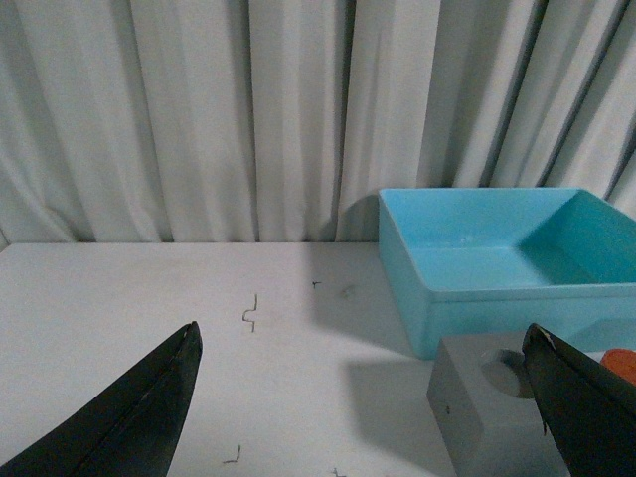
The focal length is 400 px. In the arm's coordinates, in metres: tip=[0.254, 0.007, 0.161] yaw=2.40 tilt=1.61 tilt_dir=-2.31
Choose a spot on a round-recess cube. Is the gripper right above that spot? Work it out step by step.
Round-recess cube: pixel (478, 417)
Where the gripper would land: below the picture
Gap right in the picture ≈ 0.113 m
Gap up in the picture ≈ 0.110 m
Picture right, in the arm's axes = (cos(yaw), sin(yaw)) = (cos(2.40), sin(2.40)) = (-0.737, 0.675)
Picture up, in the arm's axes = (-sin(yaw), cos(yaw)) = (-0.675, -0.737)
Move = gap right · picture right + gap up · picture up = 0.113 · (-0.737, 0.675) + 0.110 · (-0.675, -0.737) = (-0.158, -0.005) m
Goal = tip + move = (0.254, 0.007) + (-0.158, -0.005) = (0.096, 0.002) m
Distance to move = √((-0.158)² + (-0.005)²) = 0.158 m
Lined up (within 0.02 m)? 0.158 ≥ 0.02, so no
